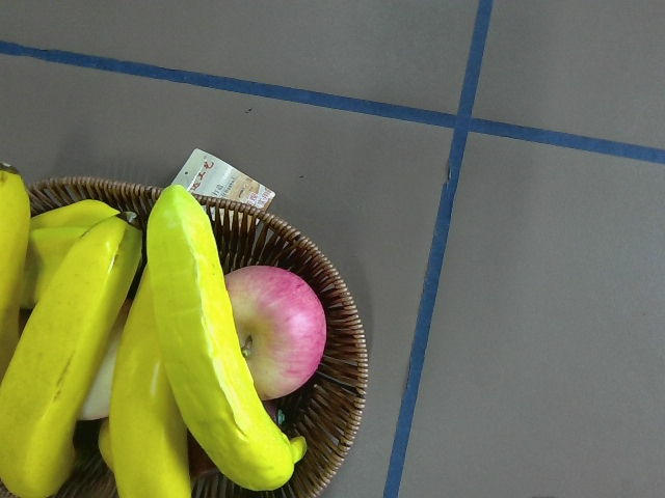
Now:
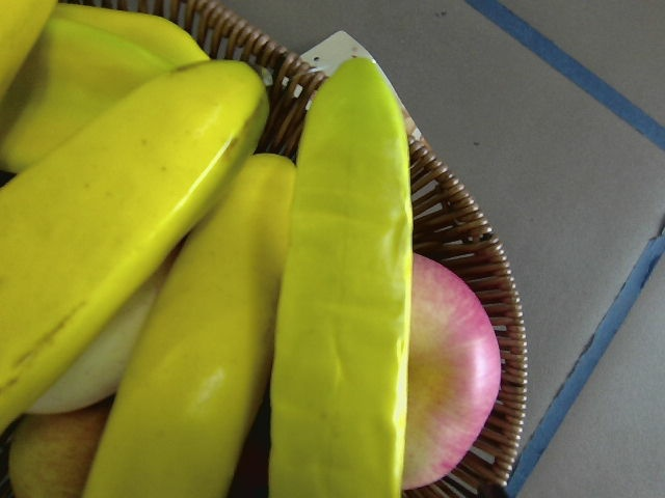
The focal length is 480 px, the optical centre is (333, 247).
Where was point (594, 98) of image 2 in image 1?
[366, 113]
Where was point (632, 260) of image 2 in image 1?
[435, 204]
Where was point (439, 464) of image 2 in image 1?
[284, 371]
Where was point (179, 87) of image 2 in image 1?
[84, 244]
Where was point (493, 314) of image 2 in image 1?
[324, 279]
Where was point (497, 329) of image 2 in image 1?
[334, 286]
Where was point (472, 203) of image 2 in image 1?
[282, 223]
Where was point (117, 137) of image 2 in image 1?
[65, 277]
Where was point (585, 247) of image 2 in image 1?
[399, 209]
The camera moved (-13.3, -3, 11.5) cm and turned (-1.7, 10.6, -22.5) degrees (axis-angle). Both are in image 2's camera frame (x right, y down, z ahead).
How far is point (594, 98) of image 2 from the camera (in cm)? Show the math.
In image 1: (366, 113)
Lens distortion: small
With the camera's turn undone = (366, 113) rotated by (1.7, -10.6, 22.5) degrees = (331, 104)
Shift in x = 331 - 594 = -263 px
Pixels from centre = 331 - 333 = -2 px
Depth = (focal length * move right - pixels from centre * move ahead) / shift = (480 * (-13.3) - (-2) * 11.5) / (-263) = (-6384 - (-23)) / (-263) = -6361 / (-263) = 24.2 cm
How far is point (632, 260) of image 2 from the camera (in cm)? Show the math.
In image 1: (435, 204)
Lens distortion: small
With the camera's turn undone = (435, 204) rotated by (1.7, -10.6, 22.5) degrees = (358, 216)
Shift in x = 358 - 632 = -274 px
Pixels from centre = 358 - 333 = 25 px
Depth = (focal length * move right - pixels from centre * move ahead) / shift = (480 * (-13.3) - 25 * 11.5) / (-274) = (-6384 - 287.5) / (-274) = -6671.5 / (-274) = 24.3 cm
